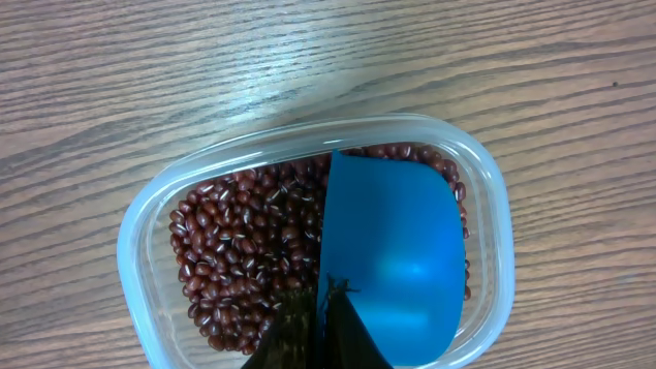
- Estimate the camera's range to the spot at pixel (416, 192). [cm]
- Approximately 12.2 cm.
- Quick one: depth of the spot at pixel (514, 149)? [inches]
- Approximately 8.1 in.
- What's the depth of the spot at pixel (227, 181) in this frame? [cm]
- Approximately 15.2 cm.
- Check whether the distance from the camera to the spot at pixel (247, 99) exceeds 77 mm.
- Yes.
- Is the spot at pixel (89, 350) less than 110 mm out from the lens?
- No.
